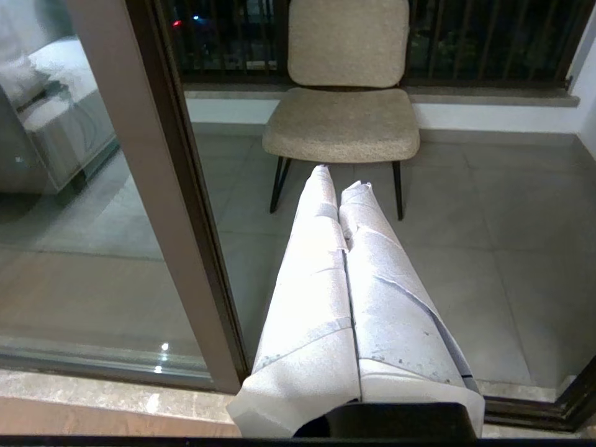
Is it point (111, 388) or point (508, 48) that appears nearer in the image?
point (111, 388)

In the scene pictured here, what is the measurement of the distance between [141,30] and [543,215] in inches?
66.93

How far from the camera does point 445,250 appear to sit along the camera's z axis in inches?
61.70

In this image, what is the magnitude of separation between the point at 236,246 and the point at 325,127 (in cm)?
60.4

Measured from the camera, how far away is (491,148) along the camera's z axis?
205.6 centimetres

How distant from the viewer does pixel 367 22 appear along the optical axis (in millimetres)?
1705

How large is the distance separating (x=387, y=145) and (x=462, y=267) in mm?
537

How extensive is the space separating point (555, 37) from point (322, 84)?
1.10m

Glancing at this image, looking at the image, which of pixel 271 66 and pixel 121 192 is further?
pixel 271 66

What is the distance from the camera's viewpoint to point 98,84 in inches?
21.12

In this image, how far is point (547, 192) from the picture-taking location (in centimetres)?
176.3

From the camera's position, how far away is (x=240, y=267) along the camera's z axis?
157.9 centimetres

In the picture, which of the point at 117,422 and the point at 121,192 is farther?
the point at 117,422

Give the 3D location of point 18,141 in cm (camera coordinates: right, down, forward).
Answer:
(-45.6, -13.4, 65.2)

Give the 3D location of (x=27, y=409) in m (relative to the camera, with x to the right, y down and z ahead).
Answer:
(-0.776, 0.533, 1.130)

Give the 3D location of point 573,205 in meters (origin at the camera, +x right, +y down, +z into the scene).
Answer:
(1.173, -0.075, 1.687)

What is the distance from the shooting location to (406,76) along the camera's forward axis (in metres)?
2.03

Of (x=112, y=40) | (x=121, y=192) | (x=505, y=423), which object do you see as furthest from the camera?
(x=505, y=423)

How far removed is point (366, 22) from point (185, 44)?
38.46 inches

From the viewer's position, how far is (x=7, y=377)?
3.924 ft

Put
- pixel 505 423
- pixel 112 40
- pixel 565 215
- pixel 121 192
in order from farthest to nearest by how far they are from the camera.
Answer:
pixel 565 215, pixel 505 423, pixel 121 192, pixel 112 40

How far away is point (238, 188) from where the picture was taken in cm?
194.1

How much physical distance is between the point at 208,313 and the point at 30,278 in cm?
45.2
